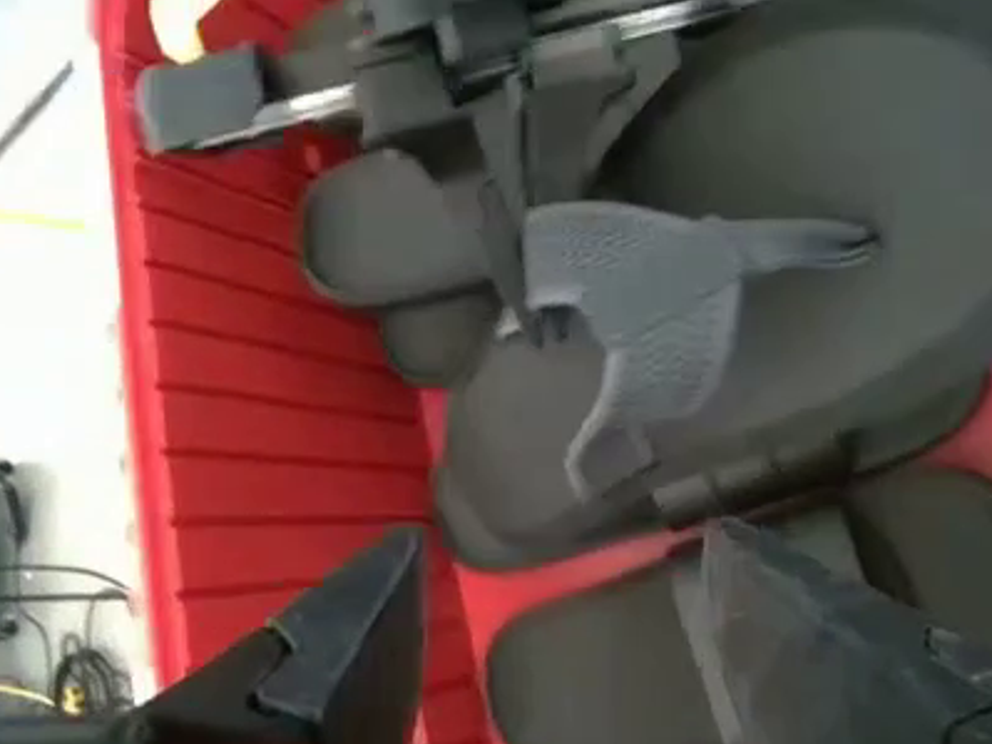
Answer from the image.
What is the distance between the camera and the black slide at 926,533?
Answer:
320 mm or so.
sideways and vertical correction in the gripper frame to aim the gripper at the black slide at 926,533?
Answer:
The gripper should go 164 mm to the right and 101 mm down.
